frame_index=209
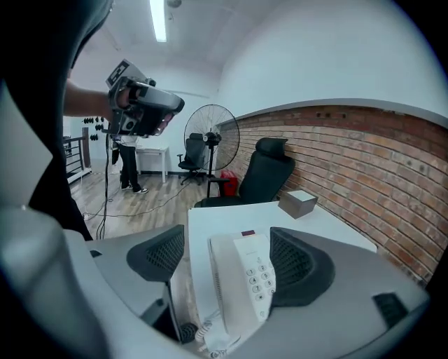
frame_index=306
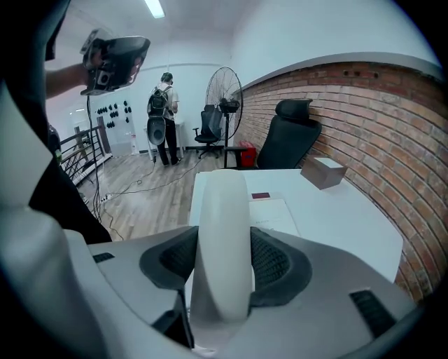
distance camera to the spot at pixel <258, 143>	58.8 in
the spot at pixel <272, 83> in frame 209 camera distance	31.1 in
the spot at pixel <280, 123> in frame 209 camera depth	36.6 in
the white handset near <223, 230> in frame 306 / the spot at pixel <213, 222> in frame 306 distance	0.5 in
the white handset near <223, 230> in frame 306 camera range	3.5 in
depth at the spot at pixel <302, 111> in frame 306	22.2 in
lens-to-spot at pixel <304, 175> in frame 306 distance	16.9 in
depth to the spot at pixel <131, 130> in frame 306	88.7 in
